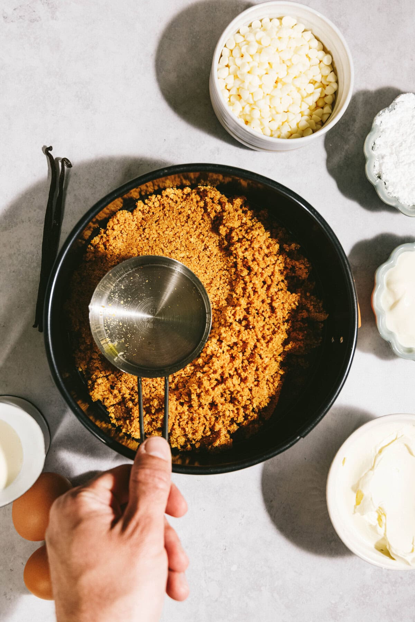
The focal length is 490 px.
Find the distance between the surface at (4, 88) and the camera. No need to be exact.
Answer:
Approx. 0.36 metres
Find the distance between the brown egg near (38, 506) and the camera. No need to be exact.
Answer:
Approx. 0.33 metres
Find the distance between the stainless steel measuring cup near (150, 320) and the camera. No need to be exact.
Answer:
Approx. 0.32 metres
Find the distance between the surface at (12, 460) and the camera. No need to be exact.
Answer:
Approx. 0.33 metres
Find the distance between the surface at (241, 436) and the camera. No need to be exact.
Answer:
Approx. 0.34 metres
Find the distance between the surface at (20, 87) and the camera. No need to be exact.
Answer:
Approx. 0.36 metres
